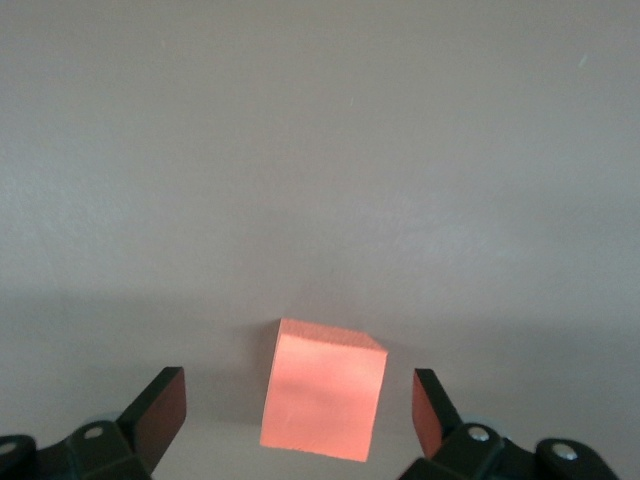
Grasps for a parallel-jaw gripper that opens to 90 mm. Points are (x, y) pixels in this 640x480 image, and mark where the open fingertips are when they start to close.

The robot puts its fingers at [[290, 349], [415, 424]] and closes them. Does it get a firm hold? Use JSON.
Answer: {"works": false, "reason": "finger_hits_object"}

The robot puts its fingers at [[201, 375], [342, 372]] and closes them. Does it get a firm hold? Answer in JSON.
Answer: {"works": false, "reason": "finger_hits_object"}

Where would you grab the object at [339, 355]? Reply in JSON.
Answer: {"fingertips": [[251, 370], [383, 392]]}

